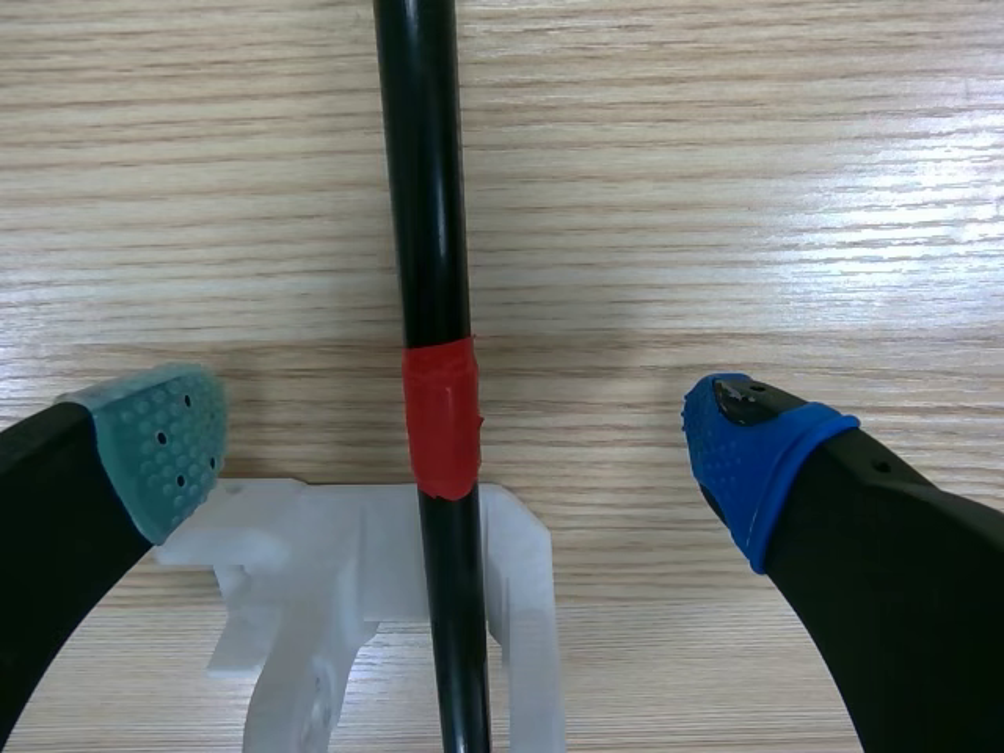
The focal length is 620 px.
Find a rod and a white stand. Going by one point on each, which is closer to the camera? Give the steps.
Rod: pixel (422, 189), depth ~ 9.4 cm
White stand: pixel (316, 579), depth ~ 13.2 cm
Compare the depths: 9.4 < 13.2
Closer: rod
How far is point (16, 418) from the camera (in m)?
0.15
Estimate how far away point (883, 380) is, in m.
0.14
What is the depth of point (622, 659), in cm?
18.8
